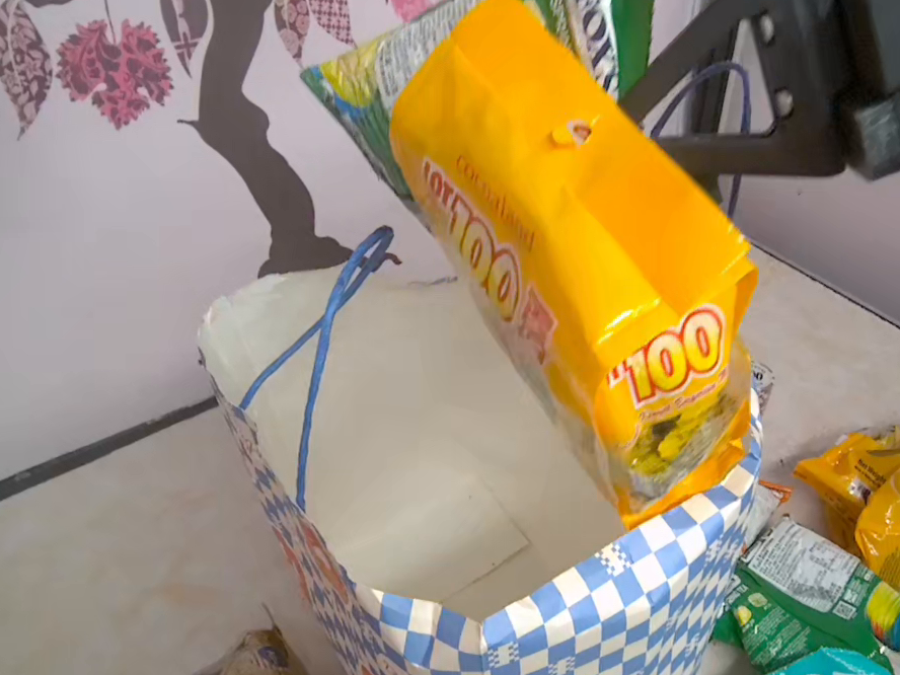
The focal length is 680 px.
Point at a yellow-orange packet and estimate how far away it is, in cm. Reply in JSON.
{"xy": [608, 266], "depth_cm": 18.5}
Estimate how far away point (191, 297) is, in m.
0.700
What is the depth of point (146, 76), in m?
0.577
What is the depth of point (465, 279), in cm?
24.0
